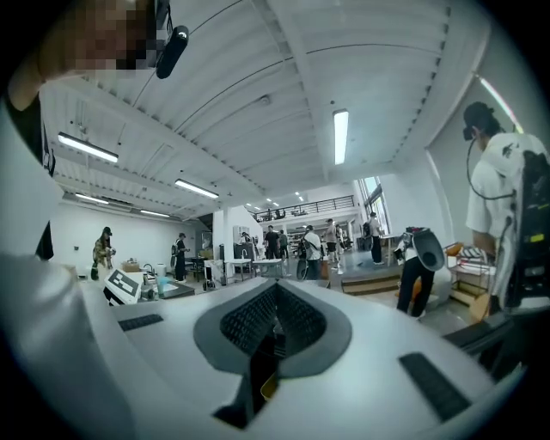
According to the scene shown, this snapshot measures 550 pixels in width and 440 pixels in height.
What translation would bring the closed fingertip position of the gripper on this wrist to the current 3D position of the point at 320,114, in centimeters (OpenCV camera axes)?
(58.3, -142.2, 134.4)

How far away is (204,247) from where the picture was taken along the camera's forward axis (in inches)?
191.74

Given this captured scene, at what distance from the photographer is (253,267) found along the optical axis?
133.92 inches

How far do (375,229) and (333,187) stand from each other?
6.476 ft

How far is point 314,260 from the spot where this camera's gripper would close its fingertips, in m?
2.607

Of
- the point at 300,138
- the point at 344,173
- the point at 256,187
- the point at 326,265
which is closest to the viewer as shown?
the point at 300,138

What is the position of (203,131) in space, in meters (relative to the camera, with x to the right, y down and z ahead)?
(-1.099, -1.229, 1.552)

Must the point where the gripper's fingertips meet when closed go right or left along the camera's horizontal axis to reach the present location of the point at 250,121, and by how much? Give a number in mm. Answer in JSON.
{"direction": "left", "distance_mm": 375}

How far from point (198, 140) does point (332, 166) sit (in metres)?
2.736

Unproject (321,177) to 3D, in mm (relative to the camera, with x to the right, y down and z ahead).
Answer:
(1136, -1004, 3229)

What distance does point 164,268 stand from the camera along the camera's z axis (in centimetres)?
379.3

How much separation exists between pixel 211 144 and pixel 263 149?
888 millimetres

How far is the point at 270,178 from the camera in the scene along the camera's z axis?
3227mm

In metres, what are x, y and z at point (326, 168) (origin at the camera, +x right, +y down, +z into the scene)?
(1.066, -1.049, 2.711)

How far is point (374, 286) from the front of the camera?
199.1 cm

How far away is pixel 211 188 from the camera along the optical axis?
10.979ft

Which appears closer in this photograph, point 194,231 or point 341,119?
point 341,119

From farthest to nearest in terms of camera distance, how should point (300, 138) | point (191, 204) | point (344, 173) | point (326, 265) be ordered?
1. point (191, 204)
2. point (344, 173)
3. point (326, 265)
4. point (300, 138)

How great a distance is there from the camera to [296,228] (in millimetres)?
4693

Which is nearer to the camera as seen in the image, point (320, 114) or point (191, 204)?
point (320, 114)

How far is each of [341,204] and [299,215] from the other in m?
1.524

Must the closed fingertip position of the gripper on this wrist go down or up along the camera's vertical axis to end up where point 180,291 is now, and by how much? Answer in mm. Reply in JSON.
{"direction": "down", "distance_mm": 752}

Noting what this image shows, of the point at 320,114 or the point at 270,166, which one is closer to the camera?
the point at 320,114

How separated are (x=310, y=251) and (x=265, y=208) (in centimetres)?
278.5

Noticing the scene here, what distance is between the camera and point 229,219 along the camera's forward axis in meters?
4.175

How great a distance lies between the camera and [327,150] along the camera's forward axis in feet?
7.304

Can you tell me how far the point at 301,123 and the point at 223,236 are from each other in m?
4.392
